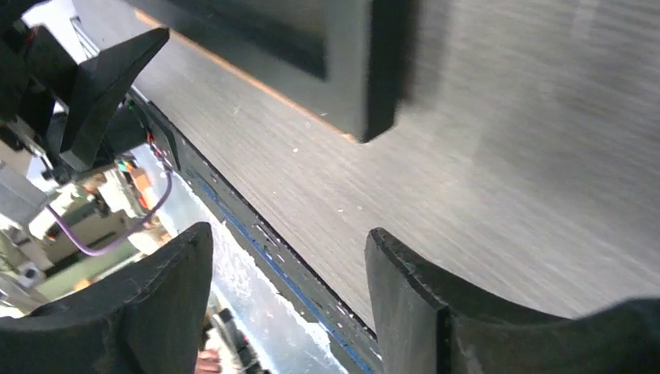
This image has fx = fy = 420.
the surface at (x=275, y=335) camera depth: 62.0 centimeters
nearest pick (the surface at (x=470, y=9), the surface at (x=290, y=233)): the surface at (x=470, y=9)
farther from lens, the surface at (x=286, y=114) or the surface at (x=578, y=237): the surface at (x=286, y=114)
